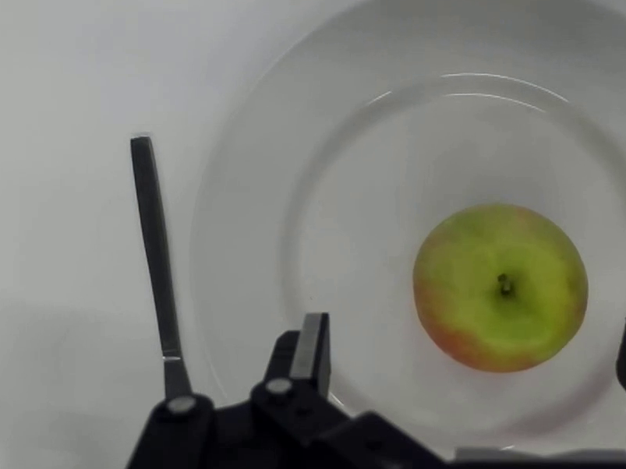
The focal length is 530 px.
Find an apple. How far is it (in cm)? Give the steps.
Pixel: (501, 289)
Opposite edges: (413, 287), (587, 287)
Apparent size = 587 − 413 = 174 px
True size ≈ 6.4 cm
Depth = focal length × true size / apparent size = 530 × 6.4 / 174 = 19.5 cm
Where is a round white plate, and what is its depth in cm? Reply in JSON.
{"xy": [466, 96], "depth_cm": 25.2}
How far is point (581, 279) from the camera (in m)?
0.20
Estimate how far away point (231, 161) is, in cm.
24.7
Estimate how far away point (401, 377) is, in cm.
26.0
